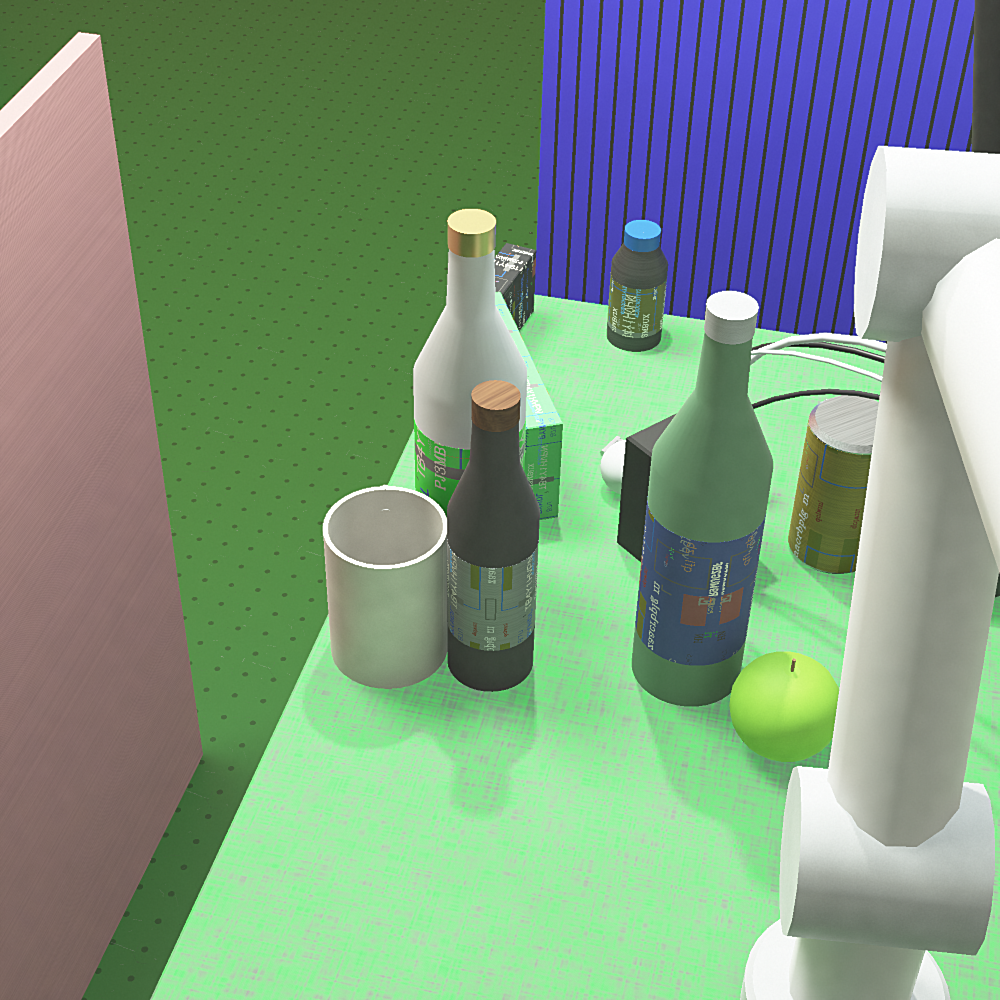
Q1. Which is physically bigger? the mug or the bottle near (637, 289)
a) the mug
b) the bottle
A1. a

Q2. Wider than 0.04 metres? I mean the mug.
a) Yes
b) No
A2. a

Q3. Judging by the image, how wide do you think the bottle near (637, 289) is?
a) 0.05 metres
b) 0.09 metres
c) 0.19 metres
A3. a

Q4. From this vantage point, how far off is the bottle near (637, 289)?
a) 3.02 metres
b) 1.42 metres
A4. b

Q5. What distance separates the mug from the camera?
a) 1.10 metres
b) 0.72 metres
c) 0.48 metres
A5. a

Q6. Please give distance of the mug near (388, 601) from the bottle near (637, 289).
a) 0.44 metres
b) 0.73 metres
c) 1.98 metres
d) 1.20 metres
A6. a

